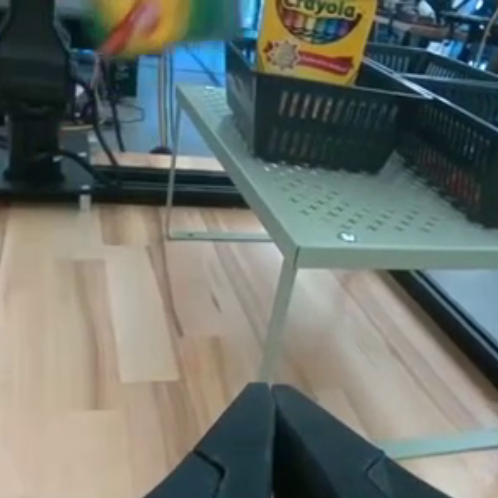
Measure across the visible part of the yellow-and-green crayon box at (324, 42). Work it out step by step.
Physical size: about 7.0 cm
Edge pixels: (258, 42), (365, 42)
Size in pixels = 365 - 258 = 107 px
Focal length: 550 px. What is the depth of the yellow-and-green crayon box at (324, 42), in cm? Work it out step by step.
Depth = focal length * physical size / size in pixels = 550 * 7.0 / 107 = 36.0 cm
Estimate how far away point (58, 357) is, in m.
0.397
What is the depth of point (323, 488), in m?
0.067
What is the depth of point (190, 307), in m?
0.477
